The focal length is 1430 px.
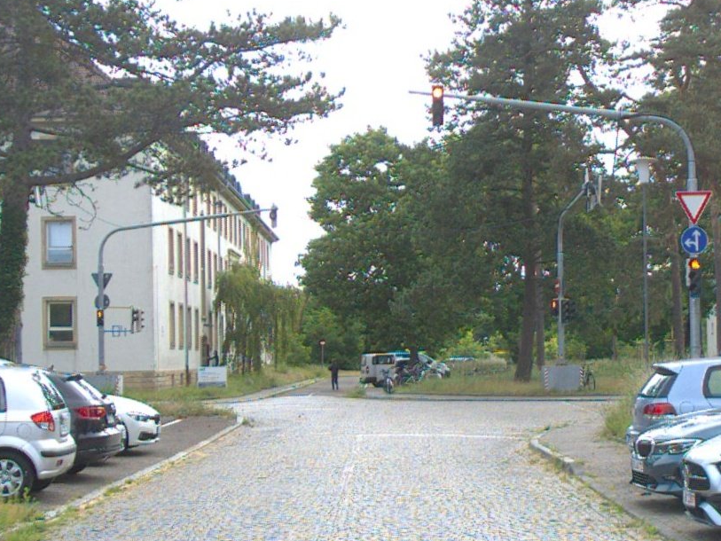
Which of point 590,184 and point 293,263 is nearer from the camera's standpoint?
point 590,184

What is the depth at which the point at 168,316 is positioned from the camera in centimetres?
6935

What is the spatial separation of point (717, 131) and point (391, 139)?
2683 centimetres

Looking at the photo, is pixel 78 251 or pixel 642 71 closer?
pixel 642 71

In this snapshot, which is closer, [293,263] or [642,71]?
[642,71]

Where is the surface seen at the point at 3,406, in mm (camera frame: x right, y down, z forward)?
(-3983, 1460, 16306)

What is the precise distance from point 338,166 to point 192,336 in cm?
1168

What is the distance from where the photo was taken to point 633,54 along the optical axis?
5546cm

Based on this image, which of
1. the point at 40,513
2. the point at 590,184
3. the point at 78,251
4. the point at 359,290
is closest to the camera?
the point at 40,513

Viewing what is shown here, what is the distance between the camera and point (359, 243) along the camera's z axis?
72.2 m

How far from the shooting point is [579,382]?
53312mm

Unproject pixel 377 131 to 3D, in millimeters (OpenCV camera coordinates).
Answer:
(889, -6892, 75380)

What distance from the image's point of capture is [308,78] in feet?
115

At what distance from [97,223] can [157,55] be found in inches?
1129

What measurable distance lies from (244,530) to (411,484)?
15.3 ft

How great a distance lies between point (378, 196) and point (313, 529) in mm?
60780

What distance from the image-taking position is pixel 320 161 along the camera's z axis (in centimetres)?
7769

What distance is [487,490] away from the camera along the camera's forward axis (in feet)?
53.8

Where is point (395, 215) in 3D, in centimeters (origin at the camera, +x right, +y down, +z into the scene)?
(180, -259, 7179)

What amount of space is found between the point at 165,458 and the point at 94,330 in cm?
4235

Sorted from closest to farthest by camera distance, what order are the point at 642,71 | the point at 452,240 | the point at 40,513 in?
the point at 40,513 < the point at 642,71 < the point at 452,240

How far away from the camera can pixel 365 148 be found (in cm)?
7544

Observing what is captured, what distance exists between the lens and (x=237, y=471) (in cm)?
2017
